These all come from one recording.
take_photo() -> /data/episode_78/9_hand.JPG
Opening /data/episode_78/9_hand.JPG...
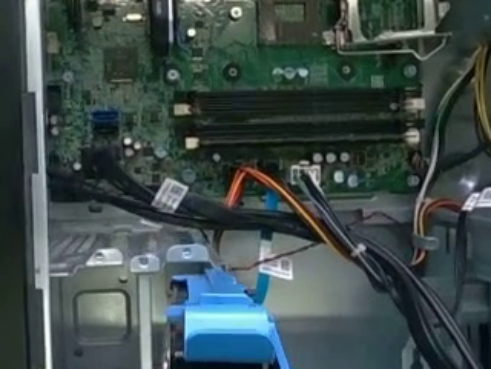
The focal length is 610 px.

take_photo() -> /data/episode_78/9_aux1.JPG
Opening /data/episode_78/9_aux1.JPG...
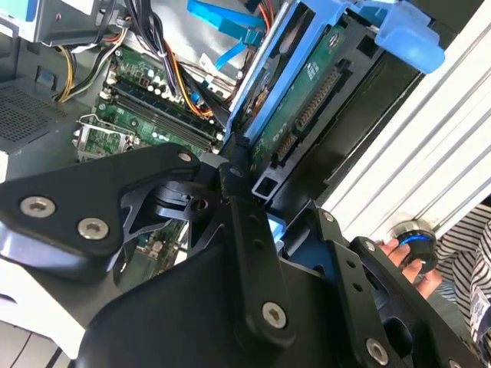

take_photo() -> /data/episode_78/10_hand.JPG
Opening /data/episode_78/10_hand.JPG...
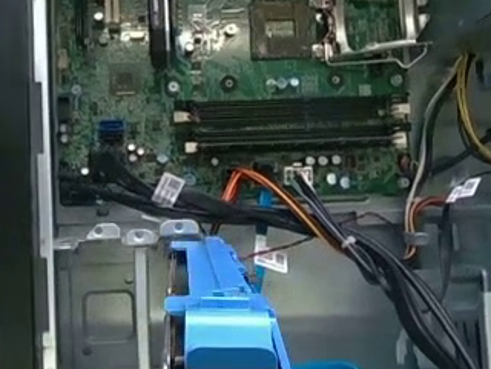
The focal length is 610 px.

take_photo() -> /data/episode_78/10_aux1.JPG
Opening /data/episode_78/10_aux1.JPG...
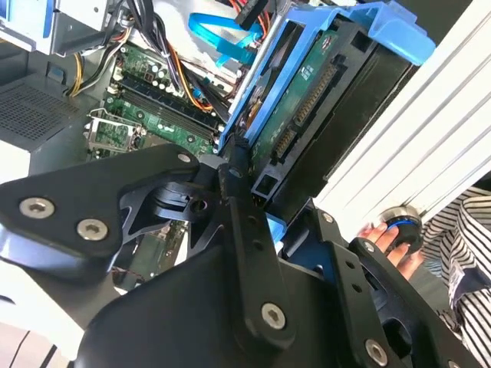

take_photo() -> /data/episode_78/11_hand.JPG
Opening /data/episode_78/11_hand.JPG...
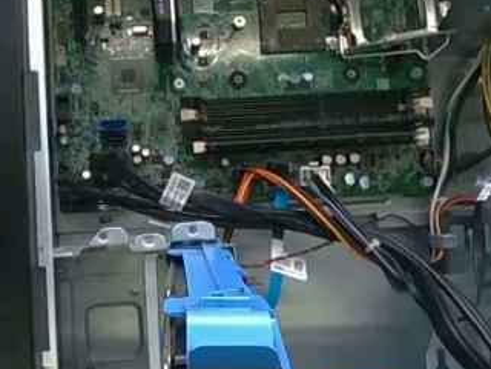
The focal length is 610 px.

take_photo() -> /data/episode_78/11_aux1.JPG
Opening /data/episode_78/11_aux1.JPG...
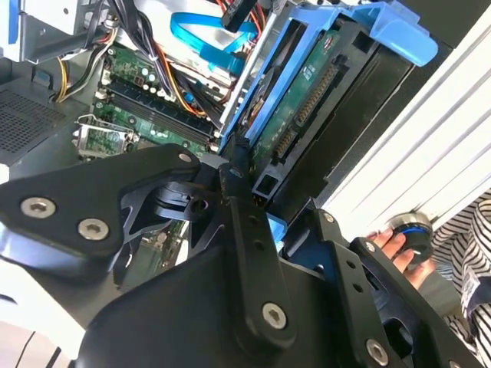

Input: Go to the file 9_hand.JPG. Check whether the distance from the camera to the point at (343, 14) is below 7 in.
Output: Nope
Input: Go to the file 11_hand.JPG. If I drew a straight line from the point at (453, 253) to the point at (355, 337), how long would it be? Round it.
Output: Estimated: 4 in.
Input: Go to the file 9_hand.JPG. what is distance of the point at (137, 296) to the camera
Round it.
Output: Close to 16 in.
